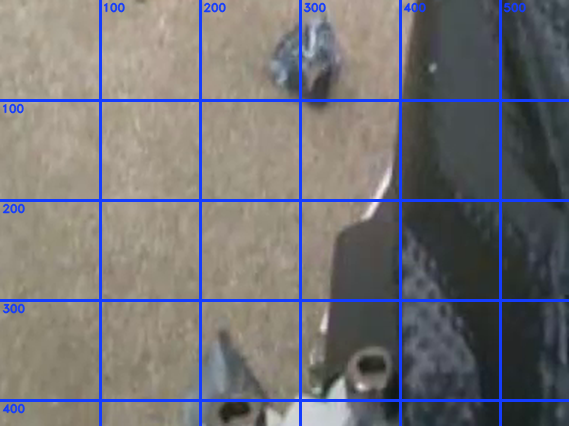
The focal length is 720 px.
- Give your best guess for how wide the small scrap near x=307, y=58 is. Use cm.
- 3.9 cm
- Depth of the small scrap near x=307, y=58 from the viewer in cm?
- 44.3 cm
